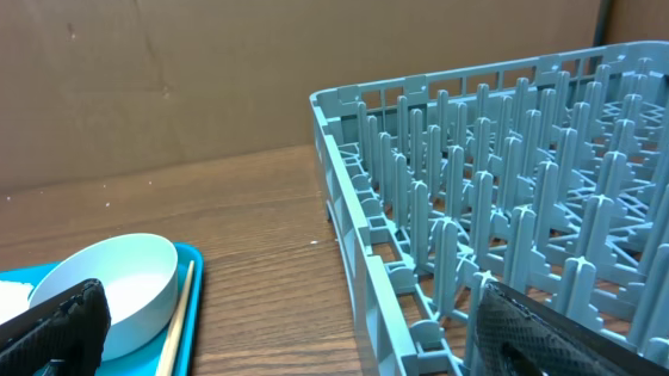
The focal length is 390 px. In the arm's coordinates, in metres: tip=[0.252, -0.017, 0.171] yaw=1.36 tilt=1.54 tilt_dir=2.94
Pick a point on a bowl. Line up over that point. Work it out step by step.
Bowl: pixel (123, 287)
Going straight down, the gripper lands: below the image
Error right in the image ≈ -0.190 m
Error up in the image ≈ 0.205 m
Image right, in the arm's axes = (cos(yaw), sin(yaw)) = (cos(1.36), sin(1.36)) = (0.209, 0.978)
Image up, in the arm's axes = (-sin(yaw), cos(yaw)) = (-0.978, 0.209)
Move = error right * image right + error up * image up = -0.190 * (0.209, 0.978) + 0.205 * (-0.978, 0.209) = (-0.240, -0.143) m
Target = tip + move = (0.252, -0.017) + (-0.240, -0.143) = (0.012, -0.160) m
Distance to move = sqrt((-0.240)^2 + (-0.143)^2) = 0.279 m
Lined up to begin with (within 0.02 m)? 0.279 >= 0.02, so no
